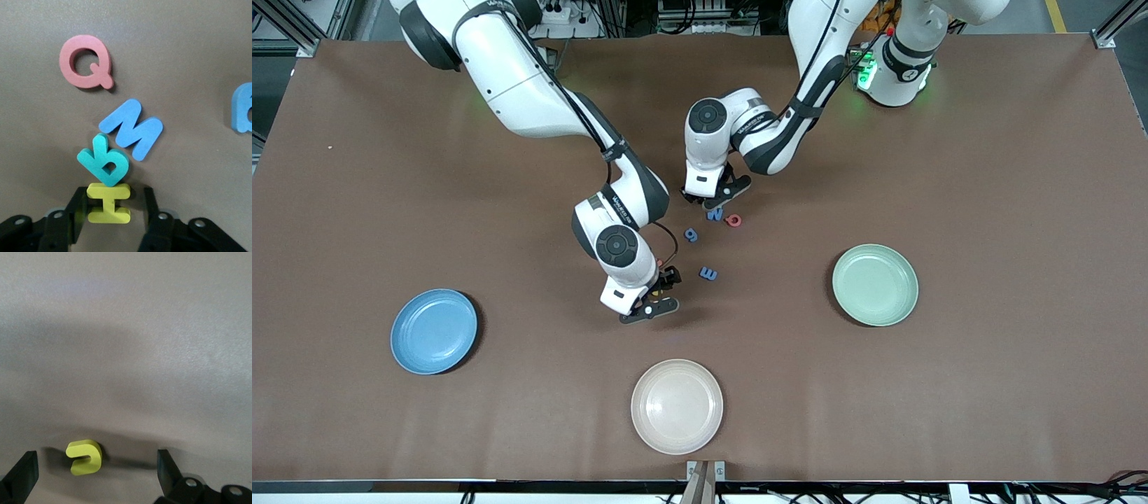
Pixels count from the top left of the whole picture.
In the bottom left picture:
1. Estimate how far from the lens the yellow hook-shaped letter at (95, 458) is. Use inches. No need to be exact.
Estimated at 6 inches.
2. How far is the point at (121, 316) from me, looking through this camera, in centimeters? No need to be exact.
The point at (121, 316) sits about 14 centimeters away.
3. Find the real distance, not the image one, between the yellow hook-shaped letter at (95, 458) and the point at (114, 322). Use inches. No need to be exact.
They're about 4 inches apart.
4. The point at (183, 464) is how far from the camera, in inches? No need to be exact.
Depth: 6 inches.
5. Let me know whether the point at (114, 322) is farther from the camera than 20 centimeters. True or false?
False.
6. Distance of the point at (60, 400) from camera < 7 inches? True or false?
True.
